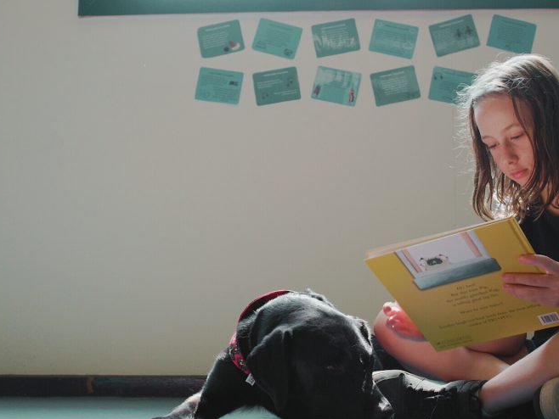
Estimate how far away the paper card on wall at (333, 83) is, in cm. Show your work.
Edges: (313, 81), (359, 90)
True size ~ 17.7 cm
Size in the image = sqrt((359 - 313)**2 + (90 - 81)**2) = 47 px
Focal length ~ 710 px
Distance from the camera = focal length * true size / size in the image = 710 * 17.7 / 47 = 267.4 cm
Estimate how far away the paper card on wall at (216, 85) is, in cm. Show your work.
Edges: (196, 83), (241, 89)
True size ~ 17.7 cm
Size in the image = sqrt((241 - 196)**2 + (89 - 83)**2) = 45 px
Distance from the camera = focal length * true size / size in the image = 710 * 17.7 / 45 = 279.3 cm
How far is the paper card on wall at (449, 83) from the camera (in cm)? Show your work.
Edges: (432, 69), (474, 77)
True size ~ 16.4 cm
Size in the image = sqrt((474 - 432)**2 + (77 - 69)**2) = 43 px
Distance from the camera = focal length * true size / size in the image = 710 * 16.4 / 43 = 270.8 cm
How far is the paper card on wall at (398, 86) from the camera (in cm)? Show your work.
Edges: (372, 90), (417, 81)
True size ~ 17.7 cm
Size in the image = sqrt((417 - 372)**2 + (90 - 81)**2) = 46 px
Distance from the camera = focal length * true size / size in the image = 710 * 17.7 / 46 = 273.2 cm
